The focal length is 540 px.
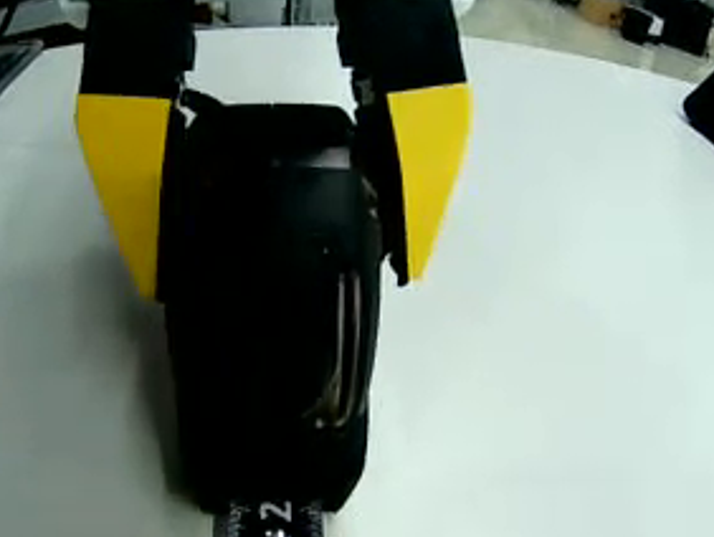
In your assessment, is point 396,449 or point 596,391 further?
point 596,391

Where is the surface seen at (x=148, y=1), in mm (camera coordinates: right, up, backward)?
(-41, 57, -97)

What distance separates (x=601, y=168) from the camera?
300mm

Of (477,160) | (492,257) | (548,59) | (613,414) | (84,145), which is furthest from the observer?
(548,59)

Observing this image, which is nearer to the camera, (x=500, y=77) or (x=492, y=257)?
(x=492, y=257)

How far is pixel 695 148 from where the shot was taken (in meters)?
0.361

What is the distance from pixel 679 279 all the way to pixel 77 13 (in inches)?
10.27

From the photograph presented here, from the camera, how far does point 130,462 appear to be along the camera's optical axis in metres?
0.134

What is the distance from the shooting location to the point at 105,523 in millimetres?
119

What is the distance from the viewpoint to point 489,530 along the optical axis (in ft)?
0.436

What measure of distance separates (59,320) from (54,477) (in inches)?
2.50

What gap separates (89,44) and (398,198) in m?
0.076

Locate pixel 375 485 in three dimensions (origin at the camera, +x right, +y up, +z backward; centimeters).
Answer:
(0.7, -5.9, -14.0)

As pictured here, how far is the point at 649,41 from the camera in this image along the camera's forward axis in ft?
12.116

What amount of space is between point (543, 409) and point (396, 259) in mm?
78

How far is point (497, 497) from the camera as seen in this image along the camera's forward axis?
0.140m

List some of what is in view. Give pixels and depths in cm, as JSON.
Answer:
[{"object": "case", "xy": [272, 325], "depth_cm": 9.9}]

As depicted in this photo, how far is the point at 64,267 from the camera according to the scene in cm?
18.9
